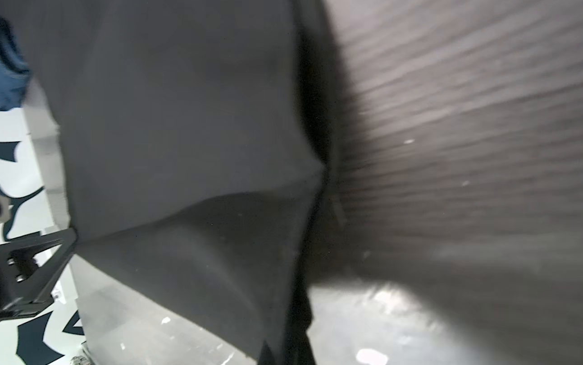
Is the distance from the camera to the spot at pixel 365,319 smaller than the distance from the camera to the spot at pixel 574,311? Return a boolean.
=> false
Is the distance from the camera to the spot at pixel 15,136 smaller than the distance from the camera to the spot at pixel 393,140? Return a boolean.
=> false
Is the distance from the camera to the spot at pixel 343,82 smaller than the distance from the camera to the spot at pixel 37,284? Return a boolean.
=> true
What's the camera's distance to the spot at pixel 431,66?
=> 78 millimetres
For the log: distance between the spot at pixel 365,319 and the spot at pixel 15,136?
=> 833 millimetres
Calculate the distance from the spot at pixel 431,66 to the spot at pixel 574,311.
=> 64 millimetres
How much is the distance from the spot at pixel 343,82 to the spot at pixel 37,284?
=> 402 millimetres
